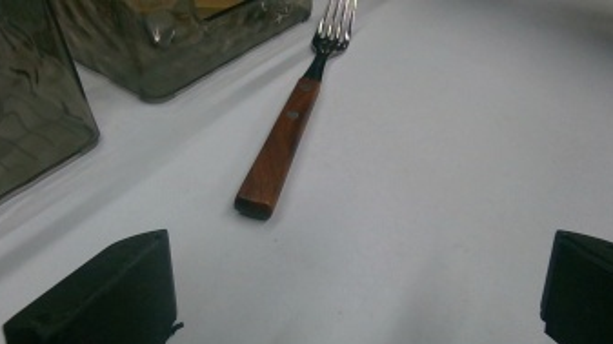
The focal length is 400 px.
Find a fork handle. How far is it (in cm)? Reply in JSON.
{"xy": [259, 193], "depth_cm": 16.5}
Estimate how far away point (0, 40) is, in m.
0.13
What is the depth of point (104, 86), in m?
0.21
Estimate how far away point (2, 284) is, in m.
0.14
